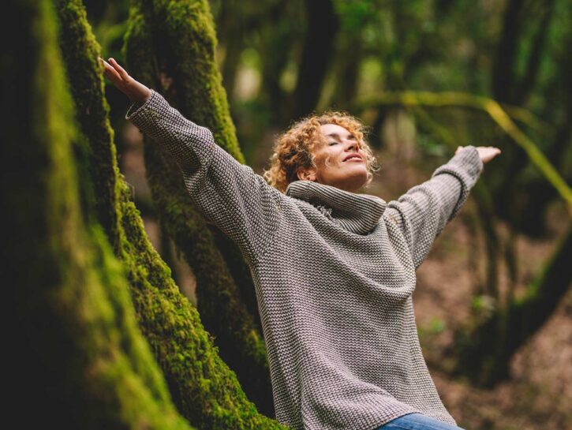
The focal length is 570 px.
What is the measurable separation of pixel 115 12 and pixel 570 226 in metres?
6.29

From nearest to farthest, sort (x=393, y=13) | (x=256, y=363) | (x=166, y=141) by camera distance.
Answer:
(x=166, y=141)
(x=256, y=363)
(x=393, y=13)

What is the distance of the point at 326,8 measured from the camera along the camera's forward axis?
6887mm

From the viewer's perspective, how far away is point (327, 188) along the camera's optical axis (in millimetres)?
2451

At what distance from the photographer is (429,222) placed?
293 cm

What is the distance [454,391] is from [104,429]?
21.1 feet

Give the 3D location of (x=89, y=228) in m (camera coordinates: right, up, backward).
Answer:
(-0.46, -0.03, -1.32)

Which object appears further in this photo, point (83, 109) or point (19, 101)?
point (83, 109)

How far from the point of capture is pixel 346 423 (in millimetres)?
2057

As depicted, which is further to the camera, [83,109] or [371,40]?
[371,40]

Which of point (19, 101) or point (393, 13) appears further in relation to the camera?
point (393, 13)

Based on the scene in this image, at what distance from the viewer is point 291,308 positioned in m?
2.22

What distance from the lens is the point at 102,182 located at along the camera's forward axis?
169 cm

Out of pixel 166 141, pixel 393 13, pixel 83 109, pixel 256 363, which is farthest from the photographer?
pixel 393 13

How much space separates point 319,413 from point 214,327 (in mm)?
831

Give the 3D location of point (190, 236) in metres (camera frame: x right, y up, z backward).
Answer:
(-0.48, -0.11, -2.83)

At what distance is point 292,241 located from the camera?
2.32 m

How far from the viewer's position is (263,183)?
2309 mm

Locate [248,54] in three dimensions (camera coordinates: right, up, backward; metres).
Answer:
(-1.01, 4.31, -15.18)

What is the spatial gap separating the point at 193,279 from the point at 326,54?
16.2ft

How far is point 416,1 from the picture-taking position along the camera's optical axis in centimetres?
932

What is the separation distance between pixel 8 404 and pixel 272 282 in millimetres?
1208

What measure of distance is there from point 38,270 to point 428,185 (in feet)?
8.01
